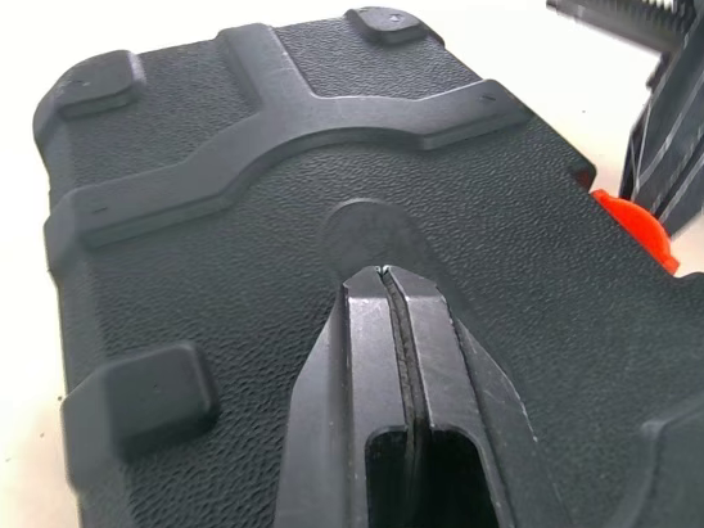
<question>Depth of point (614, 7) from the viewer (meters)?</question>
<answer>It's roughly 0.171 m from the lens.</answer>
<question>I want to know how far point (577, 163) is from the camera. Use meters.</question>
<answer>Close to 0.145 m.</answer>
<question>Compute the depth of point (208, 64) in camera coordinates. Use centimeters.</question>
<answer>Somewhere near 16.5 cm.</answer>
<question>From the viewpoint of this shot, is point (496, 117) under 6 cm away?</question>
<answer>No.</answer>
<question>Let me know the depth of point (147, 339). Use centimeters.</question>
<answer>Maybe 10.8 cm.</answer>
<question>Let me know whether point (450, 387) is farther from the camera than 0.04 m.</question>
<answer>Yes.</answer>
